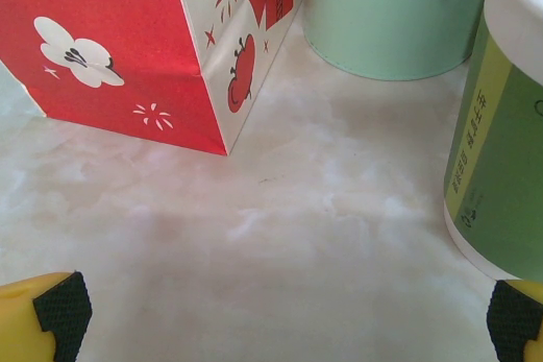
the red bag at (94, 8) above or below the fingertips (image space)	Above.
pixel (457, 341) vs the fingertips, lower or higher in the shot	Lower.
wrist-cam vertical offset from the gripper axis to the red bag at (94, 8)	Up: 0.05 meters.
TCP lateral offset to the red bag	Left: 0.07 meters.
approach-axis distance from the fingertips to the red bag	0.08 meters.
